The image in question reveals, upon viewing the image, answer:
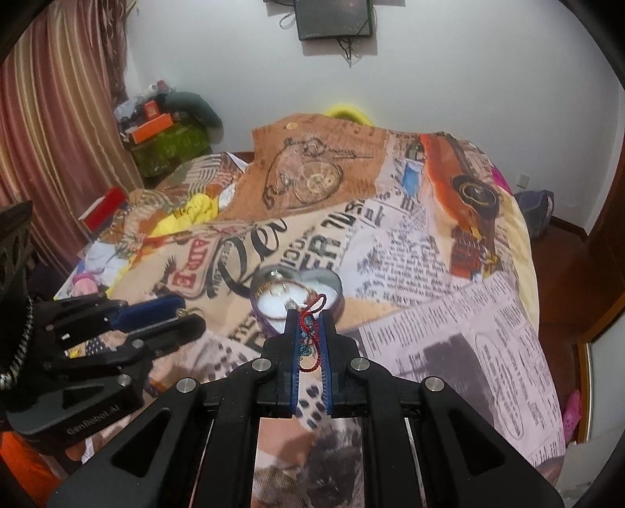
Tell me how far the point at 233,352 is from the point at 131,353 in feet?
0.472

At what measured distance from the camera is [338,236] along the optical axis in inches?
13.47

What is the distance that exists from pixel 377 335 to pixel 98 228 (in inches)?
49.12

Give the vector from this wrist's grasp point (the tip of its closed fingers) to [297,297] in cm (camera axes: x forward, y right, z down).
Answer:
(13.1, -0.9, 0.6)

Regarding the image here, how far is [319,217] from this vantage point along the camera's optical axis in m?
0.388

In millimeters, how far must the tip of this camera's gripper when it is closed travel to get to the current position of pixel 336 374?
54

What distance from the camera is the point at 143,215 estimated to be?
2.584 ft

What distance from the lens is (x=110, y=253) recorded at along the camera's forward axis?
2.131 ft

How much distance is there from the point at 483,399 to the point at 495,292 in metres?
0.154

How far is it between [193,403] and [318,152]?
63.8 centimetres

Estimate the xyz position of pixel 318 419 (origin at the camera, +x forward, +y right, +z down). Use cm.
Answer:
(17.2, 1.2, 13.8)

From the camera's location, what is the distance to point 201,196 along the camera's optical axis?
66.4 cm

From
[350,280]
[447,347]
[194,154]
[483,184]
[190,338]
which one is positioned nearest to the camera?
[190,338]

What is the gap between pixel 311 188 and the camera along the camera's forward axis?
0.584 meters

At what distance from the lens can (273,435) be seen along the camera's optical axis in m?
0.157

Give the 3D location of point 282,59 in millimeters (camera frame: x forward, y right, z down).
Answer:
(1062, -132, -1172)

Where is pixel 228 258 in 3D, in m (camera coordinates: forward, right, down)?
(0.355, -0.116, 0.000)

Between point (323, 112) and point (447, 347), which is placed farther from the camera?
point (323, 112)

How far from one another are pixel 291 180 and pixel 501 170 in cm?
140.9

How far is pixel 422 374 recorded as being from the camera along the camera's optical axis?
19.4cm

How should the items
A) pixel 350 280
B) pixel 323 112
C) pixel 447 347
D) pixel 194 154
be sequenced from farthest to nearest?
pixel 194 154 > pixel 323 112 > pixel 350 280 > pixel 447 347

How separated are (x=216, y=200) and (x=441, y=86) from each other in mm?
1273

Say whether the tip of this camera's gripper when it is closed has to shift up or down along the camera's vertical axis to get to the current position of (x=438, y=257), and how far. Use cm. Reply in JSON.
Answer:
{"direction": "up", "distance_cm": 3.8}

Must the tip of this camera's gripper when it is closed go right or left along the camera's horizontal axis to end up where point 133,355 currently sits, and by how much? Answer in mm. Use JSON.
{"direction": "left", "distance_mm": 88}

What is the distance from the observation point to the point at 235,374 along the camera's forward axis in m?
0.073

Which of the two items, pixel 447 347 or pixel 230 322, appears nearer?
pixel 447 347
